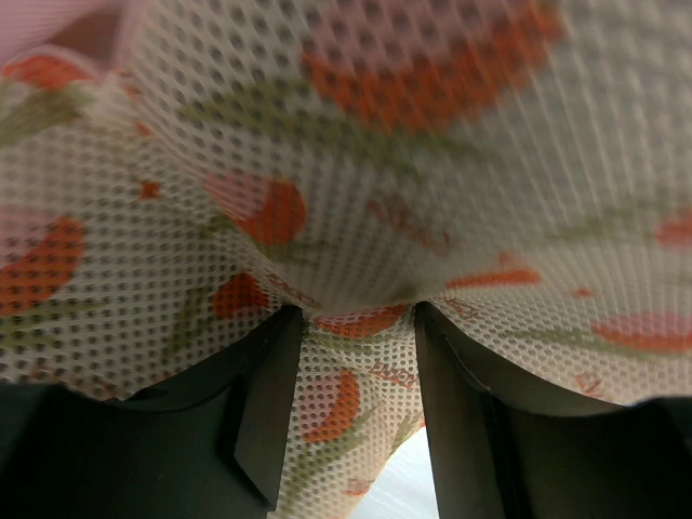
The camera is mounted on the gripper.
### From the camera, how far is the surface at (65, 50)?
9.0 cm.

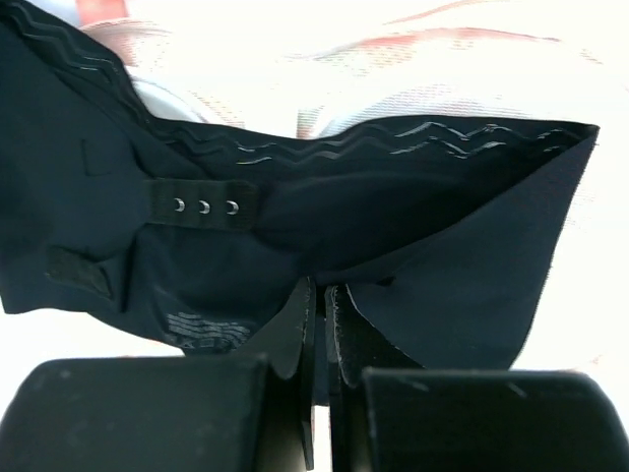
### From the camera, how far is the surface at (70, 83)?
16.9 cm.

